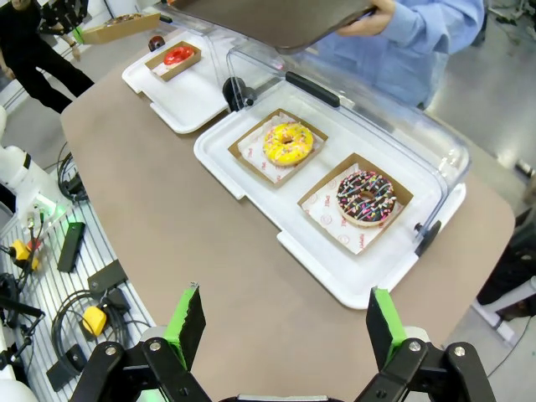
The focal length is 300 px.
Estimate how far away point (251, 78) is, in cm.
60.9
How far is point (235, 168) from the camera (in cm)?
56.3
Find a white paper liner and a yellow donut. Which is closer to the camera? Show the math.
White paper liner: at (321, 207), depth: about 49.7 cm
Yellow donut: at (289, 141), depth: about 55.2 cm
Comparison: 49.7 < 55.2
Answer: white paper liner
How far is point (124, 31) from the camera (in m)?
0.461
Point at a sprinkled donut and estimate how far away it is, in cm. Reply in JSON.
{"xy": [365, 194], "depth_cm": 45.8}
